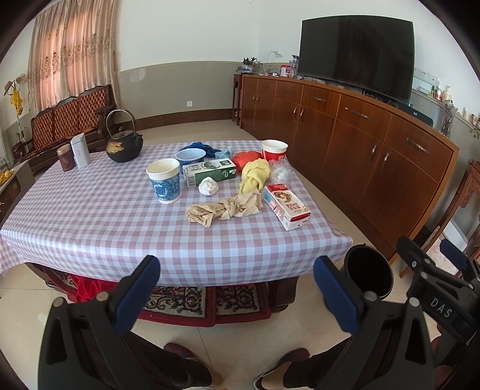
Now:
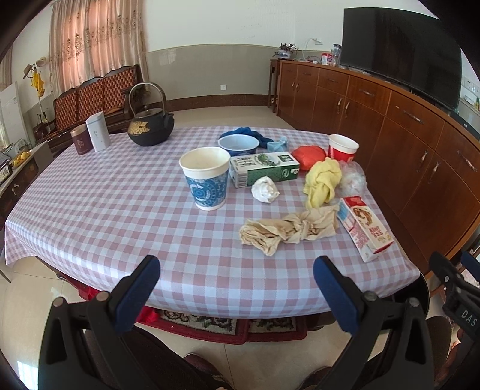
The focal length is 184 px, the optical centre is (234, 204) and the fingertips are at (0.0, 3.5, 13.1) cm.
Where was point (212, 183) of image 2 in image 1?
[168, 182]
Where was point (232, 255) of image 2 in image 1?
[183, 229]
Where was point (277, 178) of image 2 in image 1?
[219, 178]
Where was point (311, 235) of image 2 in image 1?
[239, 212]
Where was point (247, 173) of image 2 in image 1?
[194, 175]
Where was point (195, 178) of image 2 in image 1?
[156, 180]
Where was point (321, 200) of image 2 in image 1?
[250, 190]
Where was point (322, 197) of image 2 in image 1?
[251, 188]
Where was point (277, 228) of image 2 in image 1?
[210, 207]
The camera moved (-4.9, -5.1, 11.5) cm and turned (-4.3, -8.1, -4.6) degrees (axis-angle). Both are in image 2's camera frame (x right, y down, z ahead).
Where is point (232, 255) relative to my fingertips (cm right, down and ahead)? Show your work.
Match in image 1: (183, 229)
Lens distortion: small
Corrected for the turn = (183, 229) rotated by (4.3, 8.1, 4.6) degrees = (209, 212)
Disparity in y = 212 − 255 = -43 px
Pixels from centre = 212 − 204 = 8 px
Depth = (focal length × move down − pixels from centre × move ahead) / disparity = (184 × (-5.1) − 8 × 11.5) / (-43) = (-938.4 − 92) / (-43) = -1030.4 / (-43) = 24.0 cm
Right of the camera ≈ -0.3 cm
Down from the camera ≈ 6.9 cm
Offset = (right, down, depth) − fingertips = (-0.3, 6.9, 24.0) − (0.0, 3.5, 13.1) = (-0.3, 3.4, 10.9) cm
Would closing now pinch that exact spot? no
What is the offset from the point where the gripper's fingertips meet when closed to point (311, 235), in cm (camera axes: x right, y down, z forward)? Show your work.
Match in image 1: (239, 212)
Lens distortion: too large to triangulate
Depth by eye ≈ 24.0 cm
Right of the camera ≈ 10.9 cm
Down from the camera ≈ 4.3 cm
Offset = (right, down, depth) − fingertips = (10.9, 4.3, 24.0) − (0.0, 3.5, 13.1) = (10.9, 0.8, 10.9) cm
Would closing now pinch that exact spot? no
